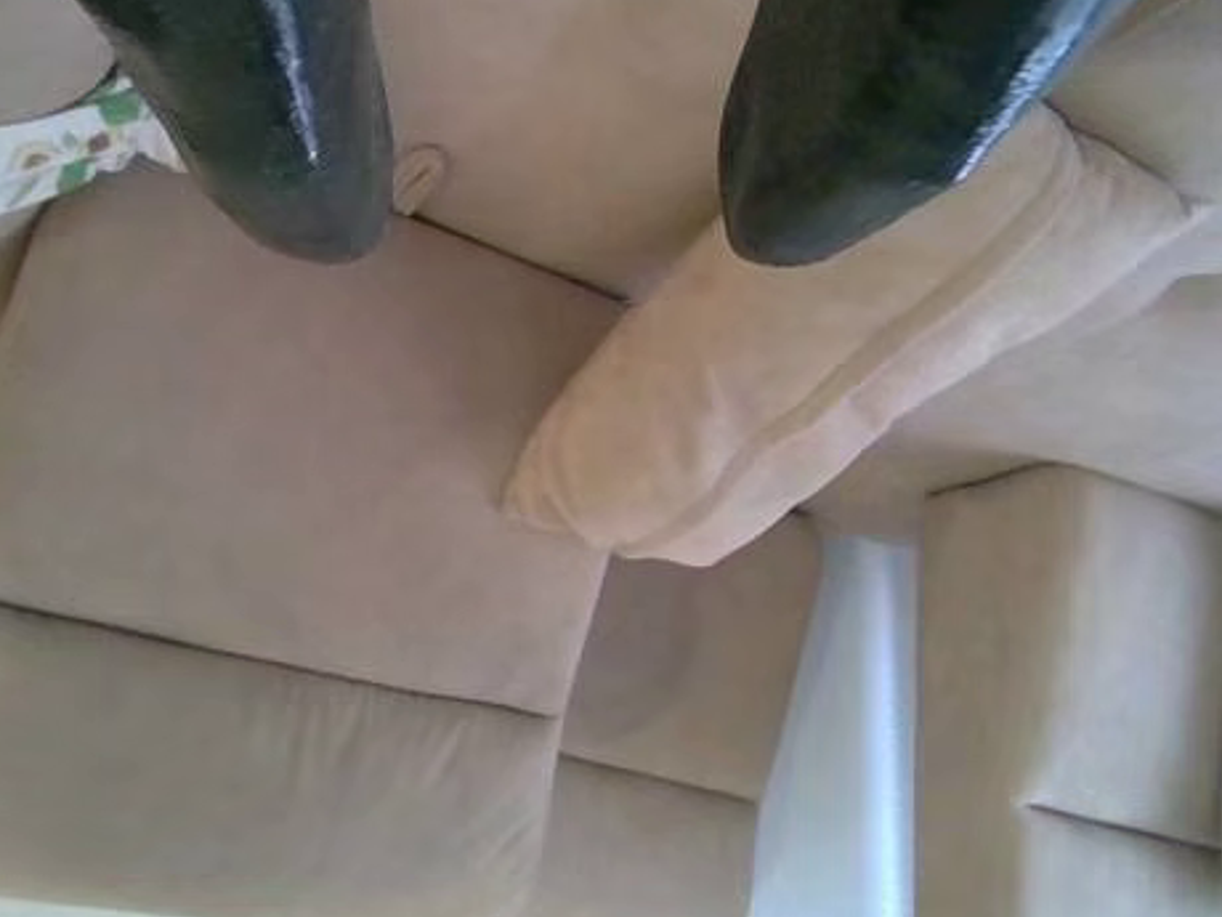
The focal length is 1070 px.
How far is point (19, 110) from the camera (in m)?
0.678
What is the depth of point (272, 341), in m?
0.907
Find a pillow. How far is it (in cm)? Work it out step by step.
Position in the image: (750, 381)
Edge pixels: (533, 523), (1081, 138)
Span in pixels = √((1081 − 533)² + (523 − 138)²) = 670 px
Actual span ≈ 52.9 cm
Distance = focal length × actual span ÷ span in pixels = 1070 × 52.9 ÷ 670 = 84.5 cm
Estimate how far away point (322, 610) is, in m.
0.927
